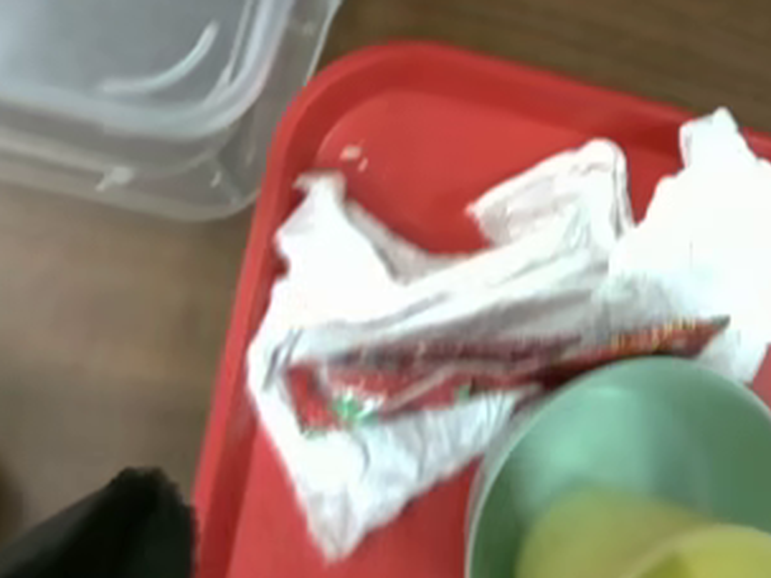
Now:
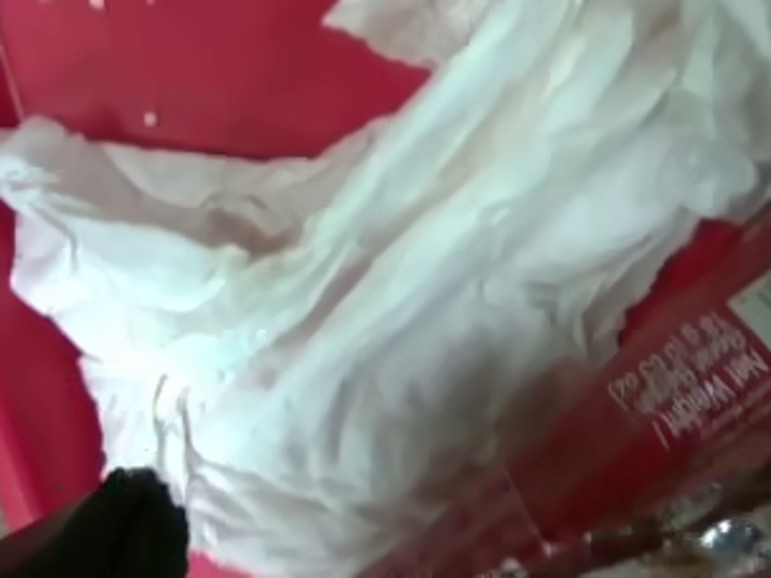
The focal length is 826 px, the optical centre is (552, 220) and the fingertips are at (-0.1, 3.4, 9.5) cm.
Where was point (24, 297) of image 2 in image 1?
[279, 241]
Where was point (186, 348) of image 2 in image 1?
[346, 299]
